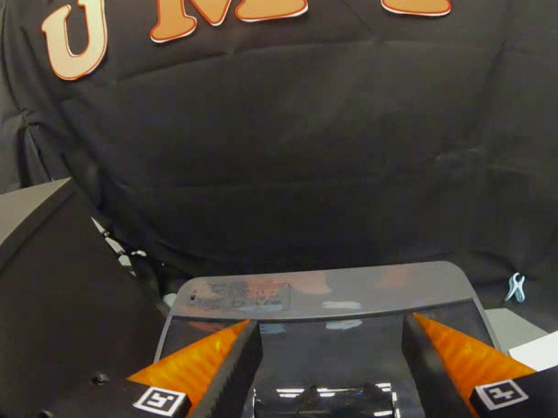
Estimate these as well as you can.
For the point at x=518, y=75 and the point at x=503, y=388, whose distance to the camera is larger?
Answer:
point at x=518, y=75
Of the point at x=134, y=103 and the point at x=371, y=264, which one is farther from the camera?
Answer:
point at x=371, y=264
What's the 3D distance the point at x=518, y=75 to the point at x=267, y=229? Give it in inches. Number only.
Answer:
35.6
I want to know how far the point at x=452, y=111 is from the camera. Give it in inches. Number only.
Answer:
23.5
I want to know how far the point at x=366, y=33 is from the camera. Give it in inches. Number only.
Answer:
20.2
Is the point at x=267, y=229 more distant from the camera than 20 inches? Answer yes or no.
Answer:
yes
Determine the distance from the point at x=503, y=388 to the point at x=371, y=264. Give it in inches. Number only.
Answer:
39.2
